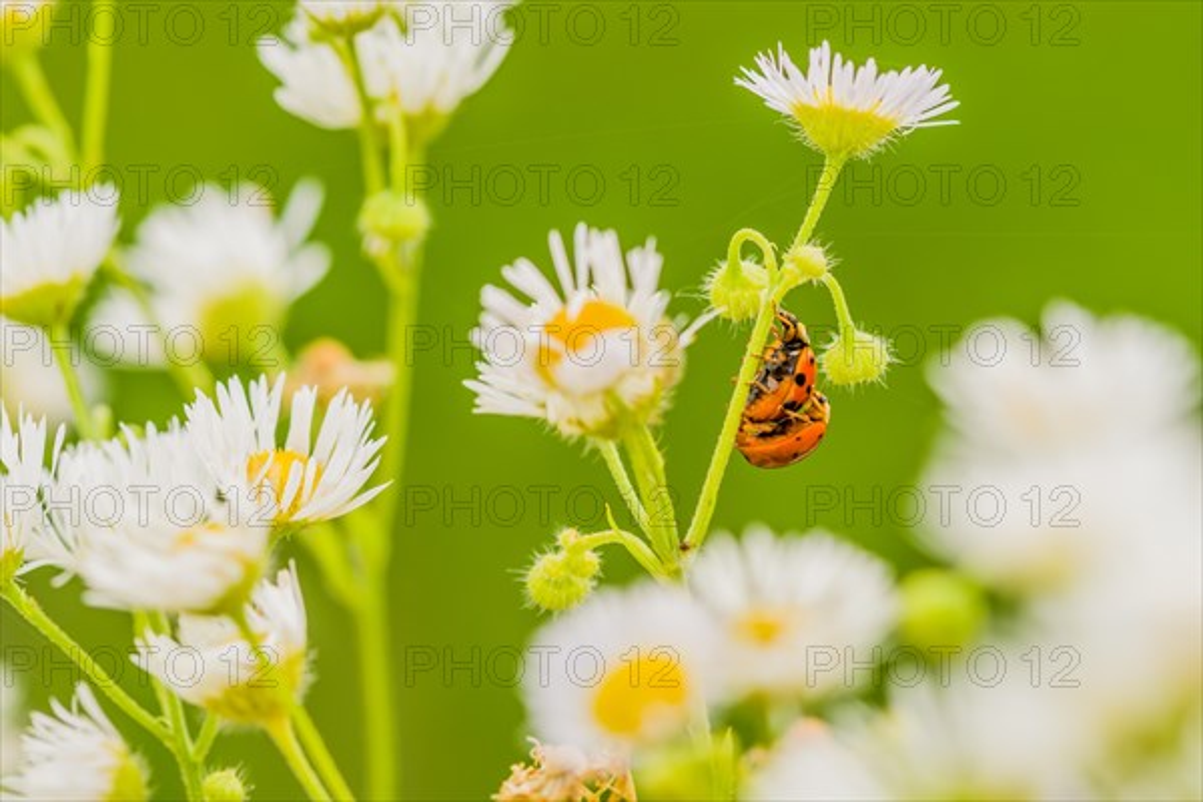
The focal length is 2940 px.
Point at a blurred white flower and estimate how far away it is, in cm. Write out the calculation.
Pixel: (1065, 385)
Edge pixels: (941, 395), (1197, 375)
Apparent size = √((1197 − 941)² + (395 − 375)²) = 257 px
Physical size ≈ 1.3 cm
Distance from the camera = focal length × physical size / apparent size = 2940 × 1.3 / 257 = 14.9 cm
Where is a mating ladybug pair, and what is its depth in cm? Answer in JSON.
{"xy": [784, 402], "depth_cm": 19.5}
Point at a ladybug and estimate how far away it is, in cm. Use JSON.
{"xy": [782, 371], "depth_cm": 19.8}
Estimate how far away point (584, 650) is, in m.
0.147
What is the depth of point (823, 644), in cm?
17.4
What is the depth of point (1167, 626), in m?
0.116
